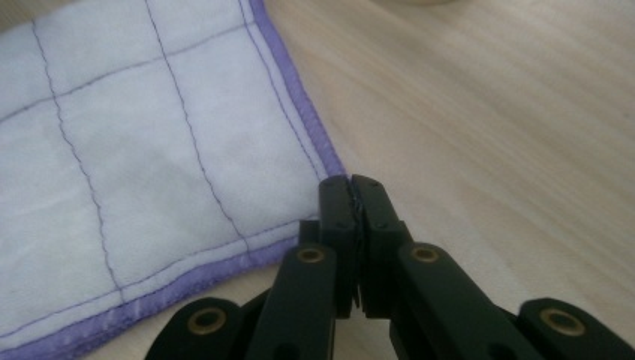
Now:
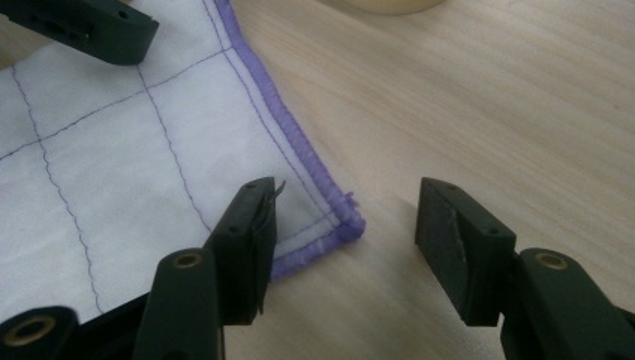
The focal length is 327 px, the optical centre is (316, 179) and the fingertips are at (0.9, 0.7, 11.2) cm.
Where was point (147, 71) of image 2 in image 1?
[167, 38]
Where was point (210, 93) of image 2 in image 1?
[230, 69]
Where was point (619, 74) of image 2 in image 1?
[632, 83]
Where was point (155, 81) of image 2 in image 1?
[173, 49]
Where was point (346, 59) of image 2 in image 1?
[366, 45]
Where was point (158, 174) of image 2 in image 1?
[171, 144]
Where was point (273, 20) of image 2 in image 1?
[297, 0]
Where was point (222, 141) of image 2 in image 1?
[239, 119]
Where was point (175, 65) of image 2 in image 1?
[196, 35]
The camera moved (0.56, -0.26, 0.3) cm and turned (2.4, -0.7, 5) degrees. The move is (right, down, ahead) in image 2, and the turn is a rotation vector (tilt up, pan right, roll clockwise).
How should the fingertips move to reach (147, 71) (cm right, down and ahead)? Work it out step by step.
Same point in image 1: (167, 38)
Lens distortion: small
Without the rotation = (167, 38) rotated by (-2.4, 0.7, -5) degrees = (163, 68)
Disparity in x = 163 - 147 = 16 px
Pixels from centre = 163 - 316 = -153 px
Depth = (focal length × move right - pixels from centre × move ahead) / disparity = (327 × 0.56 - (-153) × 0.3) / 16 = (183.12 - (-45.9)) / 16 = 229.02 / 16 = 14.3 cm
Right of the camera = (x - centre x) × depth / focal length = (147 - 316) × 14.3 / 327 = -7.4 cm
Down from the camera = (y - centre y) × depth / focal length = (71 - 179) × 14.3 / 327 = -4.7 cm
Offset = (right, down, depth) - fingertips = (-7.4, -4.7, 14.3) - (0.9, 0.7, 11.2) = (-8.3, -5.4, 3.1) cm
Would the fingertips close on that exact spot? no
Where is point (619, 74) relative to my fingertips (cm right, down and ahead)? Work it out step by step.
Same point in image 1: (632, 83)
Lens distortion: small
Without the rotation = (632, 83) rotated by (-2.4, 0.7, -5) degrees = (627, 69)
Disparity in x = 627 - 619 = 8 px, too small to triangulate
Depth by eye ≈ 12.5 cm
Right of the camera = (x - centre x) × depth / focal length = (619 - 316) × 12.5 / 327 = 11.6 cm
Down from the camera = (y - centre y) × depth / focal length = (74 - 179) × 12.5 / 327 = -4.0 cm
Offset = (right, down, depth) - fingertips = (11.6, -4.0, 12.5) - (0.9, 0.7, 11.2) = (10.7, -4.7, 1.3) cm
Would the fingertips close on that exact spot? no
